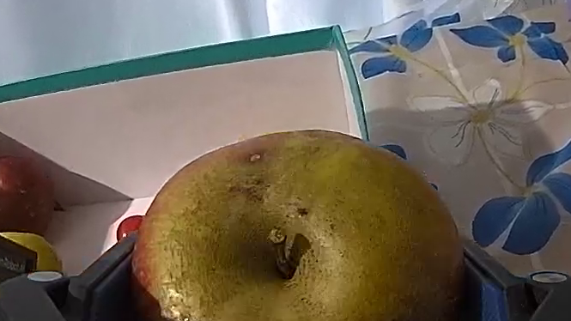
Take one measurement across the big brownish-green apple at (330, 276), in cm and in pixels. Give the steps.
True size ≈ 5.8 cm
Edge pixels: (132, 276), (462, 276)
Size in the image = 462 - 132 = 330 px
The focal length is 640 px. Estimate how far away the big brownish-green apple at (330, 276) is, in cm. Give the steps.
Depth = focal length · true size / size in the image = 640 · 5.8 / 330 = 11.2 cm
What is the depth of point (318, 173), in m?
0.11
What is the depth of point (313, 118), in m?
0.41
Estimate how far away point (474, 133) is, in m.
0.45
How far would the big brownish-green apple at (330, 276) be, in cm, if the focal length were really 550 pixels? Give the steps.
Depth = focal length · true size / size in the image = 550 · 5.8 / 330 = 9.7 cm
